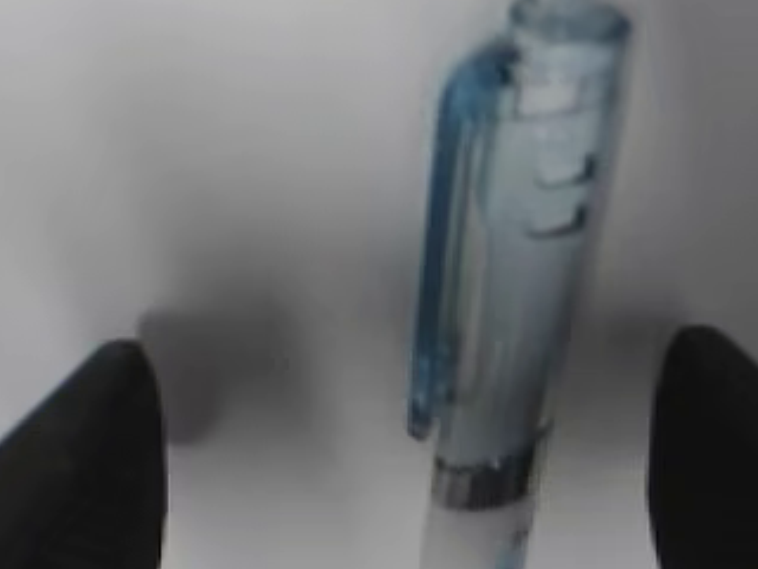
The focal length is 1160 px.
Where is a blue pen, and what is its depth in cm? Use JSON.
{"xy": [527, 126], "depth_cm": 11.0}
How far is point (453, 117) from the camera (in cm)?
10.7
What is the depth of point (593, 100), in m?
0.11
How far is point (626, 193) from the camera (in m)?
0.12
